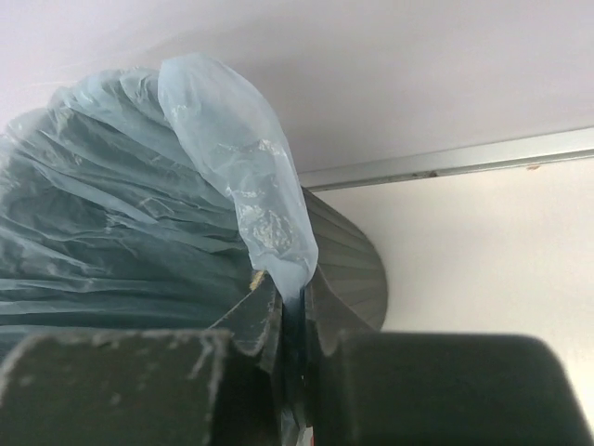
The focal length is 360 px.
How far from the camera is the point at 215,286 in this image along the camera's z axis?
25.1 cm

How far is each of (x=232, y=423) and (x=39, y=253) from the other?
24.9 centimetres

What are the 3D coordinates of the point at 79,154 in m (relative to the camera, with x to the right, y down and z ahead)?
(-0.133, -0.043, 0.217)

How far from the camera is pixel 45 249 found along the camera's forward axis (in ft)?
0.763

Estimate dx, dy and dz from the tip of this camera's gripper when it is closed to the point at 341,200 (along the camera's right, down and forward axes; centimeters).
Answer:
(5.2, -4.8, 28.4)

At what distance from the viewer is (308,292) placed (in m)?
0.107

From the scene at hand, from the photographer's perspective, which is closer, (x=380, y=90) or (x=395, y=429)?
(x=395, y=429)

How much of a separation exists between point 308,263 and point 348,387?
3.11 inches

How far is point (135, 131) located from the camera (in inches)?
7.90

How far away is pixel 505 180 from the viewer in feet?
1.127

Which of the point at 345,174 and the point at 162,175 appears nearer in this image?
the point at 162,175

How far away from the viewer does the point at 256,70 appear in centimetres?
26.7

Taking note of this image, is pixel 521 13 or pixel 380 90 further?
pixel 380 90

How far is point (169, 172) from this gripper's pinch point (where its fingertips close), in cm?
11.9

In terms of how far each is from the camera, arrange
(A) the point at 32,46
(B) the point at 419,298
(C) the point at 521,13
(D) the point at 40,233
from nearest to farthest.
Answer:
(C) the point at 521,13
(D) the point at 40,233
(A) the point at 32,46
(B) the point at 419,298

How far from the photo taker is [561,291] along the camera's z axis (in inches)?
11.85

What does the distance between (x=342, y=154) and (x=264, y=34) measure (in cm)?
18.6

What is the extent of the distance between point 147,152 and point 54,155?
0.062 metres

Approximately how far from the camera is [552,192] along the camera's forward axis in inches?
12.63

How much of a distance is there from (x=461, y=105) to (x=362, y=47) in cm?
10.7

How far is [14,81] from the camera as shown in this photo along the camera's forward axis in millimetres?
308

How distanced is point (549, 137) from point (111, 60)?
376 mm

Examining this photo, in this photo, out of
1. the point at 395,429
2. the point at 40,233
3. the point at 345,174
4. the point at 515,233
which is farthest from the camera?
the point at 345,174

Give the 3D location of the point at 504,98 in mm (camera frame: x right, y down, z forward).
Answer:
(160, -98, 277)

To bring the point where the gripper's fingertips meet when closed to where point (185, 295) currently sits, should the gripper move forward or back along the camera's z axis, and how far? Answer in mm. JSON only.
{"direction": "forward", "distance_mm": 99}

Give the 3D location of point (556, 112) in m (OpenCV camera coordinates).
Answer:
(0.209, -0.091, 0.290)

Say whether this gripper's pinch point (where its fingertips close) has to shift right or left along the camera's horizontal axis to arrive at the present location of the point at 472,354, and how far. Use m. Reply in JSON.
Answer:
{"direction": "right", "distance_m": 0.018}
